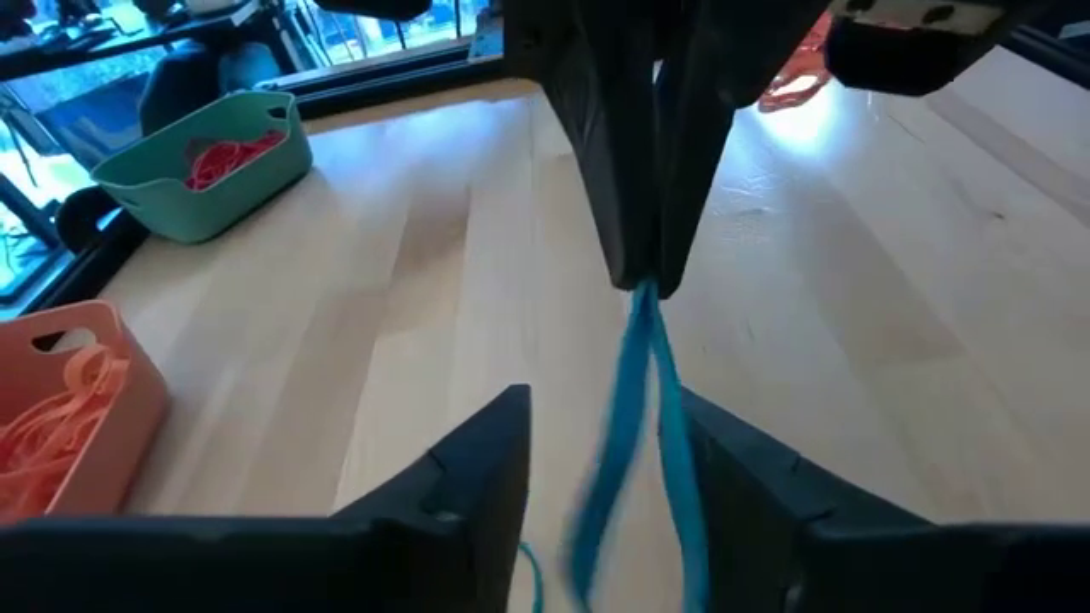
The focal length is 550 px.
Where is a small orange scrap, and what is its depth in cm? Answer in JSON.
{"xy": [46, 435], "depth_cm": 26.3}
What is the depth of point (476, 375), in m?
0.271
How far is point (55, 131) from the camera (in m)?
2.258
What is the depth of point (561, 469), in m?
0.225
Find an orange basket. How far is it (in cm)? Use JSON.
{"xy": [43, 375], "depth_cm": 29.4}
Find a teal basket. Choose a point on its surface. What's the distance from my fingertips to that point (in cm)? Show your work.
Where the fingertips would meet: pixel (601, 408), depth ≈ 11.0 cm
Teal basket: pixel (145, 189), depth ≈ 38.5 cm
Forward = object depth - fingertip depth = 38.5 - 11.0 = 27.5 cm
Right of the fingertips ≈ -29.6 cm
Down from the fingertips ≈ -10.5 cm
Straight-line distance = sqrt(forward^2 + right^2 + down^2) = sqrt(27.5^2 + (-29.6)^2 + (-10.5)^2) = 41.7 cm
